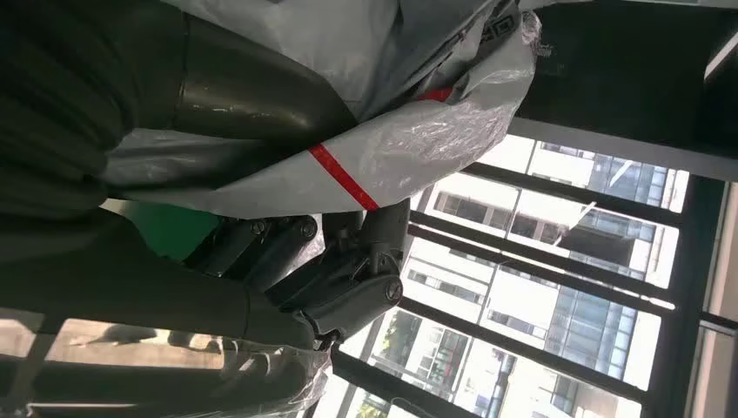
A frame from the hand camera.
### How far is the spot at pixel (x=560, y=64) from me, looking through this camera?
0.355 meters

